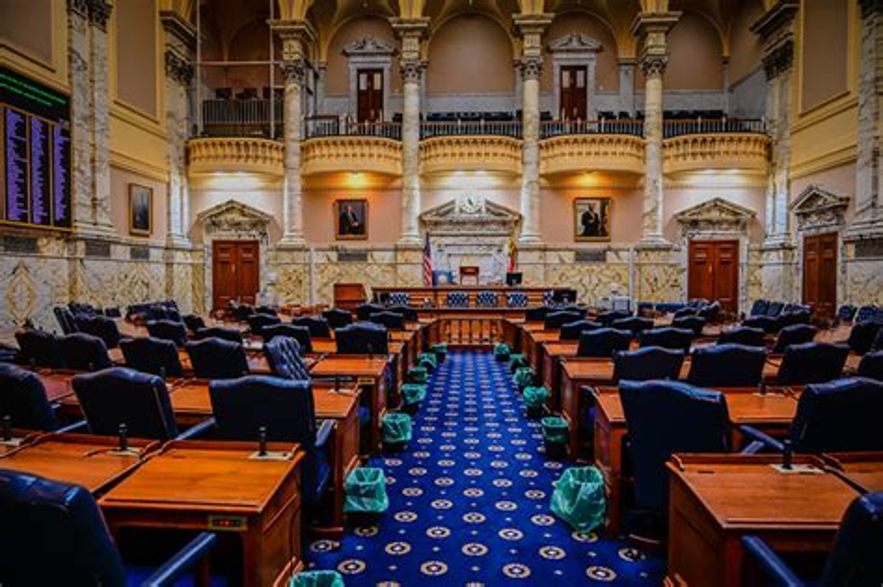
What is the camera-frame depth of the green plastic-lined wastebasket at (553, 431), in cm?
489.8
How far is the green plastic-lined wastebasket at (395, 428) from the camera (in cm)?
507.4
